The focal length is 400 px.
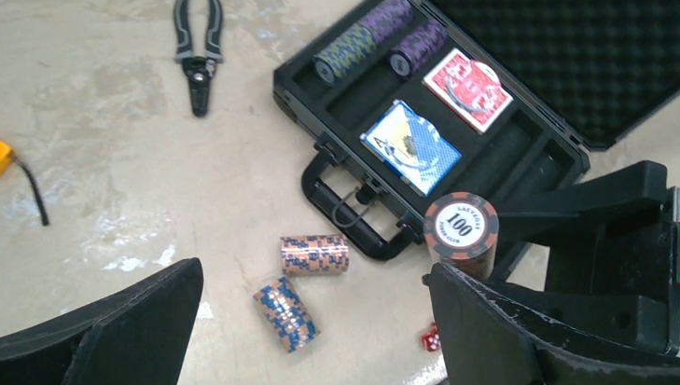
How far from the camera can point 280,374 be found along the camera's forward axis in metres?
0.404

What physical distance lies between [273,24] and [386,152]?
24.0 centimetres

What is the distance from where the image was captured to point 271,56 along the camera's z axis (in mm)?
506

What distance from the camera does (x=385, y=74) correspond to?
1.599 feet

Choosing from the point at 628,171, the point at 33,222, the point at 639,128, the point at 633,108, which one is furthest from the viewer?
the point at 639,128

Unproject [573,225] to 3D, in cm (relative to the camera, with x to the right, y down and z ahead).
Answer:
(13.3, 1.9, 22.9)

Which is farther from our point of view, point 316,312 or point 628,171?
point 316,312

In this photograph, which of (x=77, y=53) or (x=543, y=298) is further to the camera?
(x=77, y=53)

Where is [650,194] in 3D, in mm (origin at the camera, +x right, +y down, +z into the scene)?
(146, 1, 189)

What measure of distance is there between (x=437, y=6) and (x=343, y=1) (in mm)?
128

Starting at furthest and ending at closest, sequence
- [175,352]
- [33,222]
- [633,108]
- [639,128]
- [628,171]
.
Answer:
[639,128] > [633,108] > [33,222] > [628,171] > [175,352]

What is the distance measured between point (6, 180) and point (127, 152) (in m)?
0.122

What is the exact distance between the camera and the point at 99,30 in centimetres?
47.9

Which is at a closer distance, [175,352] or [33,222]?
[175,352]

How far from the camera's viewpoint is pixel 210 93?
0.479 meters

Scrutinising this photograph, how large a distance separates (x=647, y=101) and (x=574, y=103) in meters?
0.071

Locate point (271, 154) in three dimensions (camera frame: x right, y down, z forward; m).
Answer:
(-0.080, -0.044, 0.470)

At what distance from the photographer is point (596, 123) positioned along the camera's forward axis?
48.3cm

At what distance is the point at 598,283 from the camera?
0.702 ft

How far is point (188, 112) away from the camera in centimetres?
46.8

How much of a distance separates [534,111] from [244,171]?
0.350 m

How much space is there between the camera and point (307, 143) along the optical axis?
1.576ft

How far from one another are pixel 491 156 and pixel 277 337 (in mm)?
319
